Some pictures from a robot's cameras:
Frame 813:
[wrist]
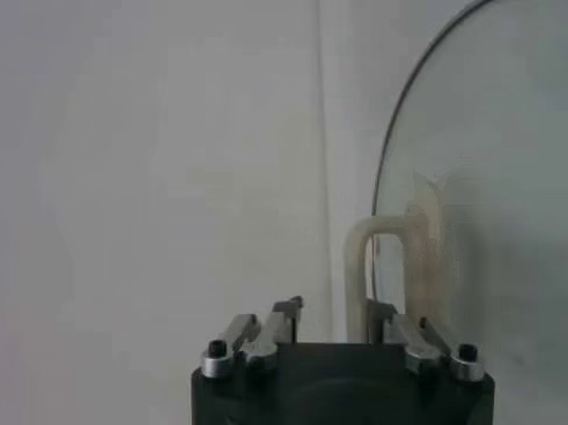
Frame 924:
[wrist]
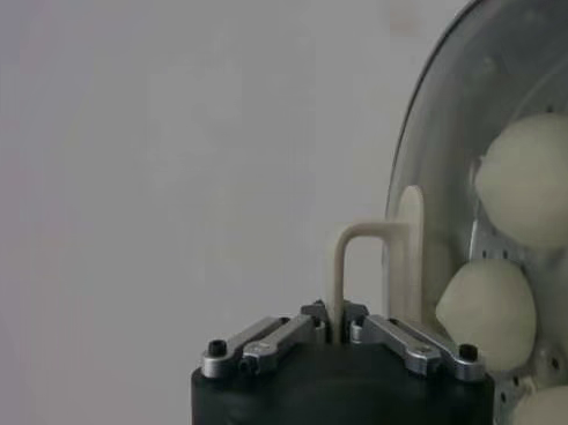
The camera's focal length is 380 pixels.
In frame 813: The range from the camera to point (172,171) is 51.3 centimeters.
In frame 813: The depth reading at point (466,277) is 23.4 centimeters.
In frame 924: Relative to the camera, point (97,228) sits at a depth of 55.1 centimeters.
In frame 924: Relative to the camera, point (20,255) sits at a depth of 55.2 centimeters.
